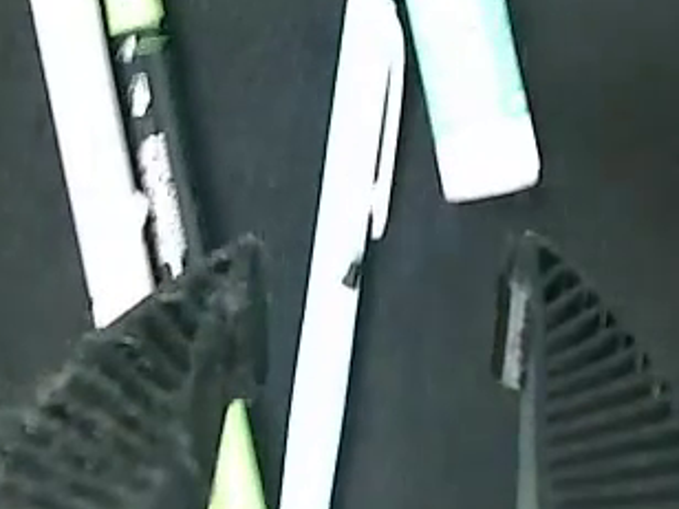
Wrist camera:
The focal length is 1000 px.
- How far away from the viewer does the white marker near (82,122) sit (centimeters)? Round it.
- 21 cm
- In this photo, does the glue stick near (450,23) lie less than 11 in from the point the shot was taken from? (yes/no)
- yes
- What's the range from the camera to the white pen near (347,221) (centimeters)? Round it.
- 22 cm
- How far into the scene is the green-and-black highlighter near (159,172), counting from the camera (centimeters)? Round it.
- 21 cm
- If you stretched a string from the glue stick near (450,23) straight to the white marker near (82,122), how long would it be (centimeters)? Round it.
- 8 cm
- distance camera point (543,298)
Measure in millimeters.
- 120 mm
